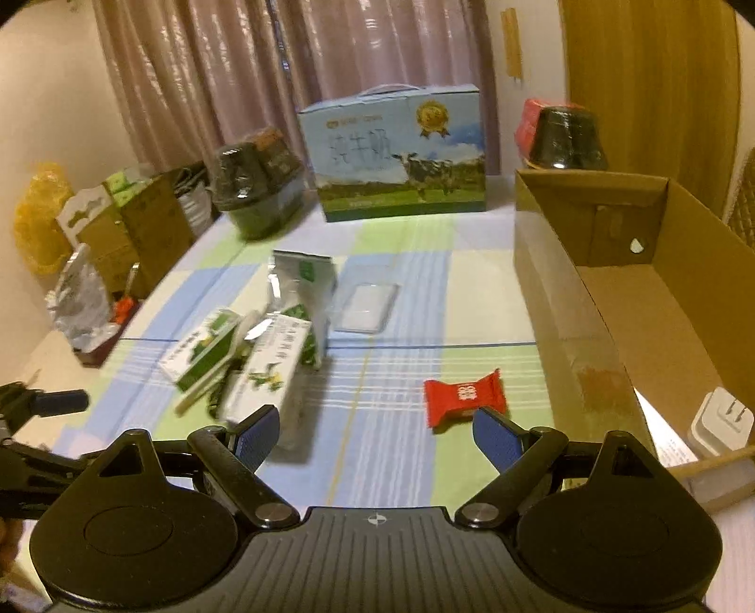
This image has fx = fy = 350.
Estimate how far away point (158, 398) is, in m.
0.36
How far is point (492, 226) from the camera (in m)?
0.50
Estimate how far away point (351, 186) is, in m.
0.53
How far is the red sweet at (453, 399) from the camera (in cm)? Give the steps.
Physical size ≈ 6.4 cm
Edge pixels: (426, 404), (503, 391)
Apparent size = √((503 − 426)² + (404 − 391)²) = 78 px
Distance = focal length × physical size / apparent size = 350 × 6.4 / 78 = 28.7 cm
